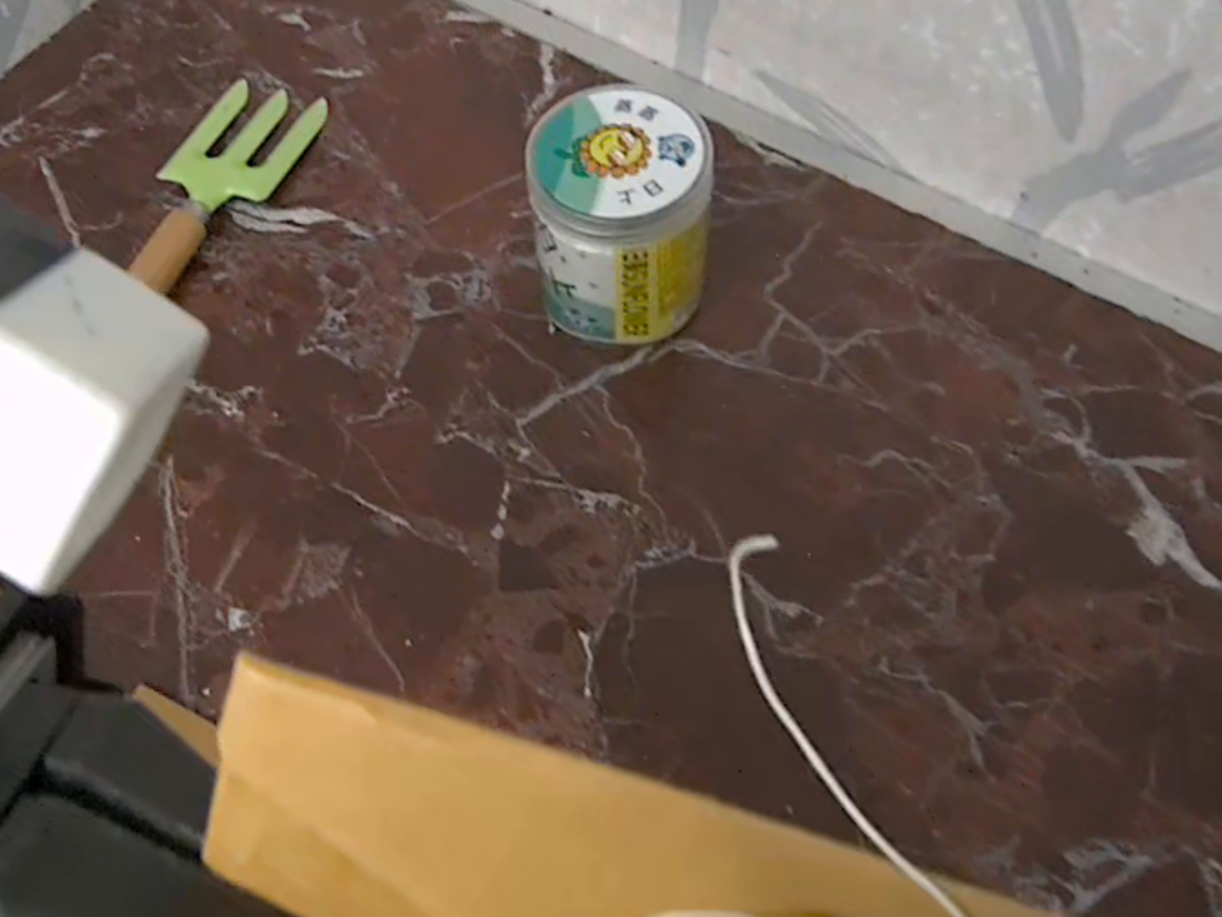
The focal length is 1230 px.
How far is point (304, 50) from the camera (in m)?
0.75
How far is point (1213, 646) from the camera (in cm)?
48.9
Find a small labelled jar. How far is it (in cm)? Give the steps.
Position in the image: (622, 148)
Edge pixels: (535, 215), (708, 215)
Apparent size = 708 - 535 = 173 px
True size ≈ 7.7 cm
Distance from the camera = focal length × true size / apparent size = 1230 × 7.7 / 173 = 54.7 cm
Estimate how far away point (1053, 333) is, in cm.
57.8
